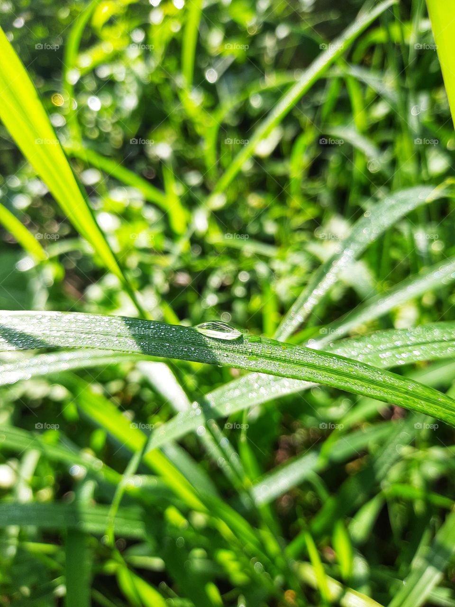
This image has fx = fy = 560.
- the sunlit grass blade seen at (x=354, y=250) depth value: 88 millimeters.
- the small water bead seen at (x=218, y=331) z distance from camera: 64 millimeters.
